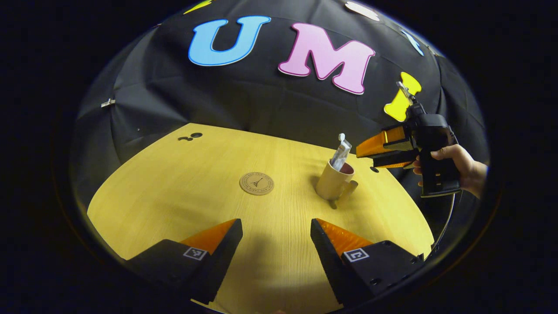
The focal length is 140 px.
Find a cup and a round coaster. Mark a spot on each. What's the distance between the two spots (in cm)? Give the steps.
Cup: pixel (336, 186), depth: about 33.0 cm
Round coaster: pixel (256, 182), depth: about 36.2 cm
Offset across the image: about 20.6 cm
Depth offset = 36.2 - 33.0 = 3.2 cm
Straight-line distance = sqrt(offset across the image^2 + depth offset^2) = sqrt(20.6^2 + 3.2^2) = 20.8 cm
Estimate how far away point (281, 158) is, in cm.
50.7
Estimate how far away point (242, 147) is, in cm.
51.9
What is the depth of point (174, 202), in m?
0.234
